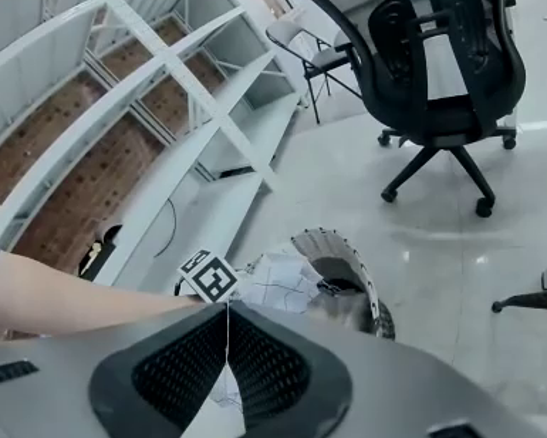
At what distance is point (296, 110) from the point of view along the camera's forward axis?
184.0 centimetres

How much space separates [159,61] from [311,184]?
100.7 centimetres

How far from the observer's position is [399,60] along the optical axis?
1.524ft

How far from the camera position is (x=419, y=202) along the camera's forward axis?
0.823m

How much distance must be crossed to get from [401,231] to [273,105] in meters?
1.485

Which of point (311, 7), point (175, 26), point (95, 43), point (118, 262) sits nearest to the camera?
point (118, 262)

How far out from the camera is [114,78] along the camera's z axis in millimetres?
968

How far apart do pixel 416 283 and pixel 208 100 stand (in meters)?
1.182

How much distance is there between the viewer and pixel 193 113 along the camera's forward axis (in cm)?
103.4

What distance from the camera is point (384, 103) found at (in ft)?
1.873

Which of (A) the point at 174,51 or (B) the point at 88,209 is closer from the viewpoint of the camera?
(A) the point at 174,51

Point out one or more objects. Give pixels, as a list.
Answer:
- black office chair (412,16)
- basket (354,275)

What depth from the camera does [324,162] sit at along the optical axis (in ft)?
4.147

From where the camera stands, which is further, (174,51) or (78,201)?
(78,201)

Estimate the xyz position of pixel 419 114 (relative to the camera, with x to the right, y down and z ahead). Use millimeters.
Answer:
(404, -265, 500)

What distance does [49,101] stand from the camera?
0.712 metres

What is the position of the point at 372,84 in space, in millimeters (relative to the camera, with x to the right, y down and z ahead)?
(307, -380, 549)

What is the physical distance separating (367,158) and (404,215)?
0.405 metres
